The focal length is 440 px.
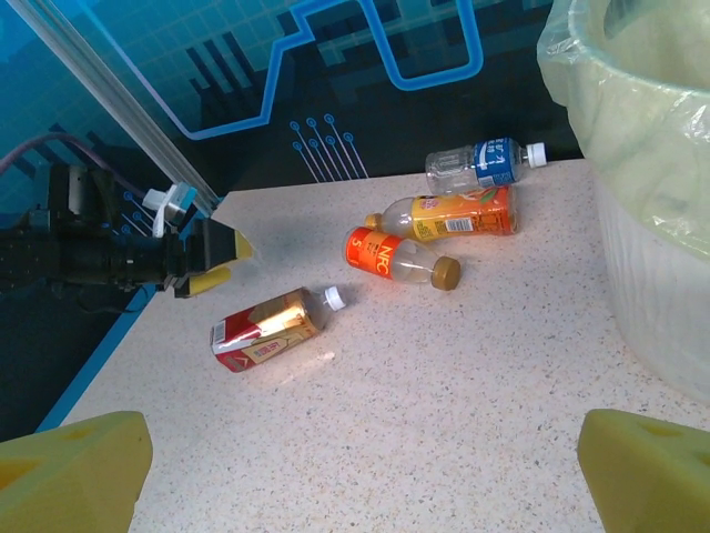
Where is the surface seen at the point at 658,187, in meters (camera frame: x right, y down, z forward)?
(0.144, -0.040, 0.205)

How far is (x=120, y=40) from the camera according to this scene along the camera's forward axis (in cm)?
73.0

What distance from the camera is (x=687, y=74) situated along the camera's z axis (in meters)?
0.338

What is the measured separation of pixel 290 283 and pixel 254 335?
0.145 m

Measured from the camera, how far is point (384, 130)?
0.685m

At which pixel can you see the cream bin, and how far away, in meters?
(655,255), 0.263 meters

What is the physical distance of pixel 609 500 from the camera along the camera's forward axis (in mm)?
84

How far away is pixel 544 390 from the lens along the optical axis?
0.417 metres

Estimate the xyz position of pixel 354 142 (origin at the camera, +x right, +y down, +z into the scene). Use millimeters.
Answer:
(-4, -215, 728)

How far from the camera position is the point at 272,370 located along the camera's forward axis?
0.581 meters

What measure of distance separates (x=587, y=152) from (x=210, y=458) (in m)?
0.517

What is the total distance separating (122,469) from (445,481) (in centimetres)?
37.8

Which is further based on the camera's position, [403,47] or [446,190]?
[446,190]

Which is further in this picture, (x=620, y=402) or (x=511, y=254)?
(x=511, y=254)

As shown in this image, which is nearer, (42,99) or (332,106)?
(332,106)

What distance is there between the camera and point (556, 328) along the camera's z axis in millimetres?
452

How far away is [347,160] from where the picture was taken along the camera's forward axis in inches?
30.12

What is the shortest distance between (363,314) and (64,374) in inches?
22.75
